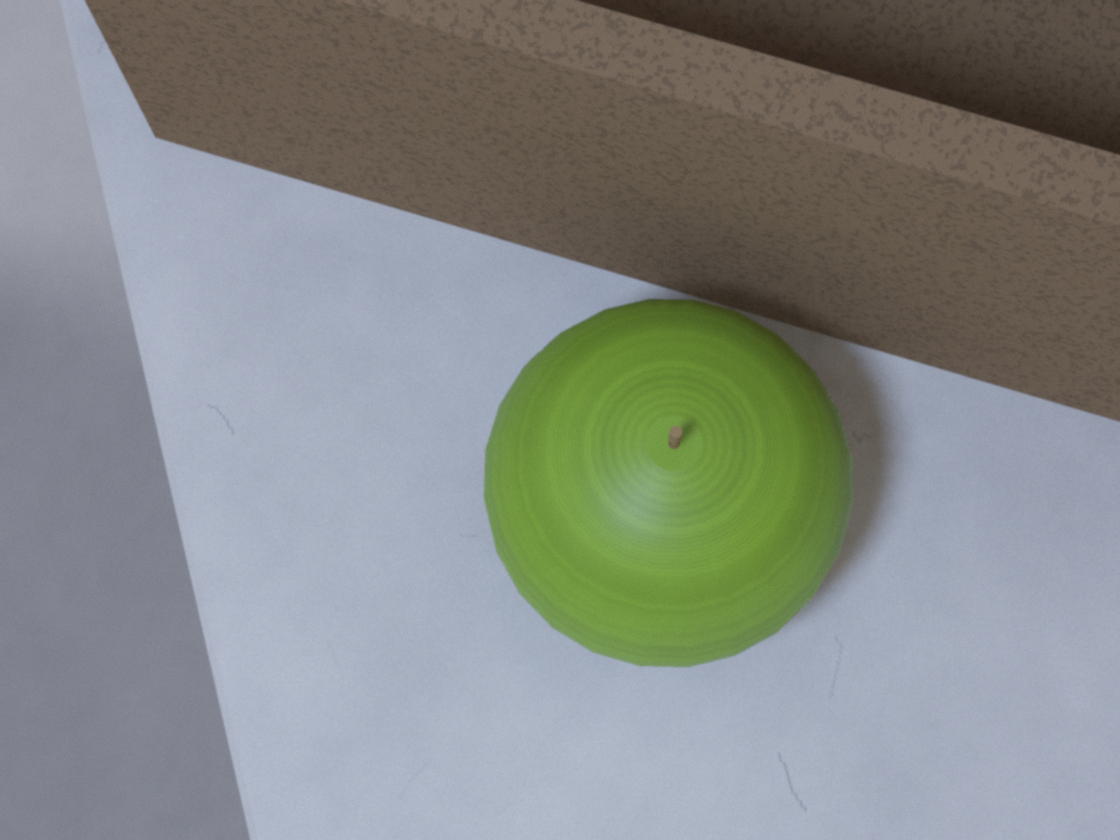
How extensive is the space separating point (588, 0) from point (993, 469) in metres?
0.154

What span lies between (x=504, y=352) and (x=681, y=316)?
76 mm

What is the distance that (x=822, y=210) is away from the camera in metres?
0.455

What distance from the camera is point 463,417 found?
1.743ft

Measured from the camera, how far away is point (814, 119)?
42.1 cm

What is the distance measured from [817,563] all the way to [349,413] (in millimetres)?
127

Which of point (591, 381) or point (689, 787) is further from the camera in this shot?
point (689, 787)

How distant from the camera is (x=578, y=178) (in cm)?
48.3

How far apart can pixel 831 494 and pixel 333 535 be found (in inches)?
4.97

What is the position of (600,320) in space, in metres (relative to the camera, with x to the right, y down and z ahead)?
(0.009, -0.021, 0.476)

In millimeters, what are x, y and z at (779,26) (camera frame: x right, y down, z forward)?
(55, -98, 551)

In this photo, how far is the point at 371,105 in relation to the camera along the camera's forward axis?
0.478m

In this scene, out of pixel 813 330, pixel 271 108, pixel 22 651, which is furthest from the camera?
pixel 22 651

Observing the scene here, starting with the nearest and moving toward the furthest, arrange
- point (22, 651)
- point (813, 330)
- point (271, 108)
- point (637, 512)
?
point (637, 512) → point (271, 108) → point (813, 330) → point (22, 651)

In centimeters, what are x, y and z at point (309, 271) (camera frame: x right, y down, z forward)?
(-6.1, -3.6, 54.0)

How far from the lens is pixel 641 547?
0.452m

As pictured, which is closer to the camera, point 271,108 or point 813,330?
point 271,108

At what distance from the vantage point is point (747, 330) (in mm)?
472

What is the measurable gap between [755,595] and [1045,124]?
0.159m

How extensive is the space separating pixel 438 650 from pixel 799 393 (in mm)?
112

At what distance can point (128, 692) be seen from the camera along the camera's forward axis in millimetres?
1315

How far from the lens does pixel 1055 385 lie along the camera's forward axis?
0.518 metres

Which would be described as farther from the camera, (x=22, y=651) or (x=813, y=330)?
(x=22, y=651)
